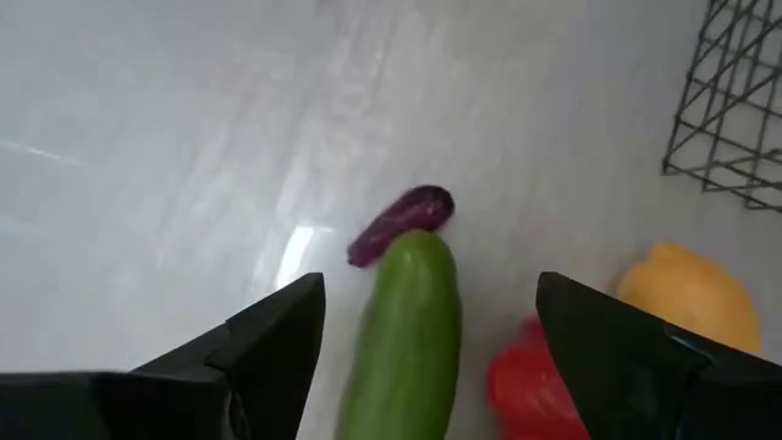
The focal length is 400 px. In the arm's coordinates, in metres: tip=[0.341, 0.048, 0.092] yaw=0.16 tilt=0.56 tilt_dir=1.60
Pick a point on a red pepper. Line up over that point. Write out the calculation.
Red pepper: pixel (530, 399)
Going straight down, the gripper lands at: (407, 297)
Error right in the picture ≈ 0.046 m
Error up in the picture ≈ -0.039 m
Picture right, in the arm's axes = (cos(yaw), sin(yaw)) = (cos(0.16), sin(0.16)) = (0.987, 0.159)
Picture up, in the arm's axes = (-sin(yaw), cos(yaw)) = (-0.159, 0.987)
Move = error right × picture right + error up × picture up = 0.046 × (0.987, 0.159) + (-0.039) × (-0.159, 0.987) = (0.052, -0.031) m
Target = tip + move = (0.341, 0.048) + (0.052, -0.031) = (0.393, 0.017) m
Length of the move = √(0.052² + (-0.031)²) = 0.061 m
Lined up to begin with (within 0.02 m)? 0.061 ≥ 0.02, so no
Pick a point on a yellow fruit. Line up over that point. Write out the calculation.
Yellow fruit: pixel (677, 286)
Going straight down, the gripper lands at: (407, 297)
Error right in the picture ≈ 0.117 m
Error up in the picture ≈ 0.004 m
Picture right, in the arm's axes = (cos(yaw), sin(yaw)) = (cos(0.16), sin(0.16)) = (0.987, 0.159)
Picture up, in the arm's axes = (-sin(yaw), cos(yaw)) = (-0.159, 0.987)
Move = error right × picture right + error up × picture up = 0.117 × (0.987, 0.159) + 0.004 × (-0.159, 0.987) = (0.115, 0.023) m
Target = tip + move = (0.341, 0.048) + (0.115, 0.023) = (0.456, 0.071) m
Length of the move = √(0.115² + 0.023²) = 0.117 m
Lined up to begin with (within 0.02 m)? 0.117 ≥ 0.02, so no
